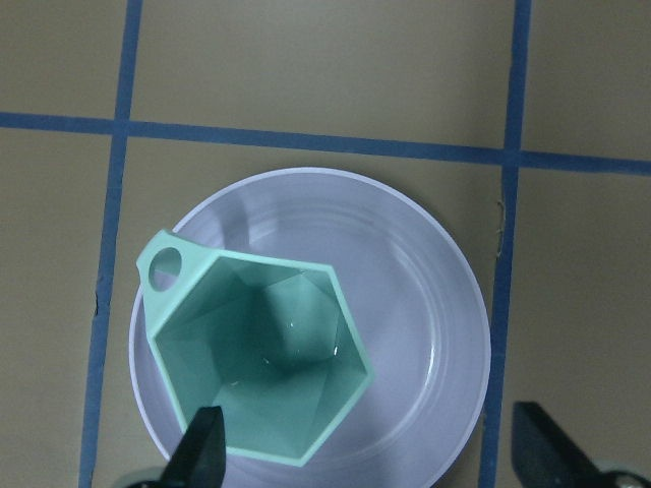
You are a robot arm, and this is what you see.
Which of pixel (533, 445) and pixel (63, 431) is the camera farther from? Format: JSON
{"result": "pixel (63, 431)"}

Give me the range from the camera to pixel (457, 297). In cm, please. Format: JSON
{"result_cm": 26.5}

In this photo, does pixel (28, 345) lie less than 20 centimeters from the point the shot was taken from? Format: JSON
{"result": false}

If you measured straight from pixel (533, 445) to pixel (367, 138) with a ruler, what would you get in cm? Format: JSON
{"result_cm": 20.2}

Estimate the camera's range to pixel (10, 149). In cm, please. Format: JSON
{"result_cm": 29.8}

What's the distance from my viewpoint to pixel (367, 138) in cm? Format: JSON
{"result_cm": 28.8}

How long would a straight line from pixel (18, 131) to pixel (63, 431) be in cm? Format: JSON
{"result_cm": 19.1}

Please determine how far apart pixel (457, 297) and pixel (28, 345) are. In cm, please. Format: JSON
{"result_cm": 26.3}

